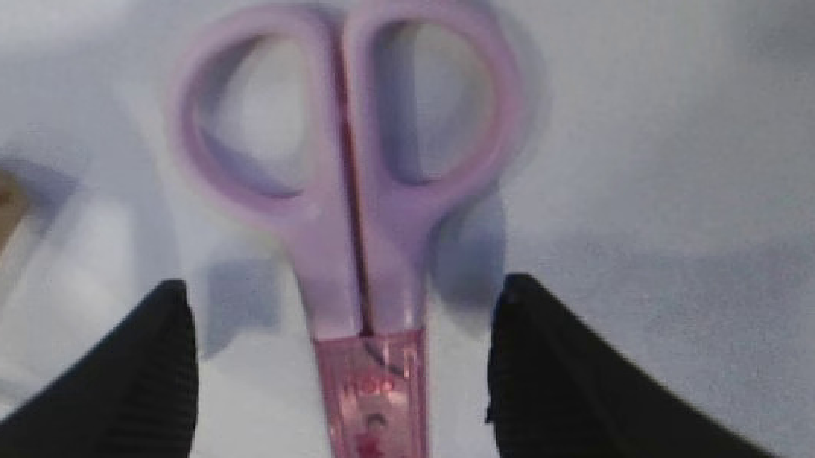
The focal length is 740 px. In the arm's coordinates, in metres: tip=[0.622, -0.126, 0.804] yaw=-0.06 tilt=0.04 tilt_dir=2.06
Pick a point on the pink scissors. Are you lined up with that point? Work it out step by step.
Pink scissors: pixel (367, 262)
Spot straight below the gripper: (339, 299)
Gap right in the image ≈ 0.005 m
Gap up in the image ≈ 0.006 m
Image right, in the arm's axes = (cos(yaw), sin(yaw)) = (cos(-0.06), sin(-0.06)) = (0.998, -0.060)
Image up, in the arm's axes = (-sin(yaw), cos(yaw)) = (0.060, 0.998)
Move = gap right × image right + gap up × image up = 0.005 × (0.998, -0.060) + 0.006 × (0.060, 0.998) = (0.005, 0.006) m
Target = tip + move = (0.622, -0.126) + (0.005, 0.006) = (0.627, -0.120) m
Distance to move = √(0.005² + 0.006²) = 0.008 m
Lined up (within 0.02 m)? 0.008 < 0.02, so yes
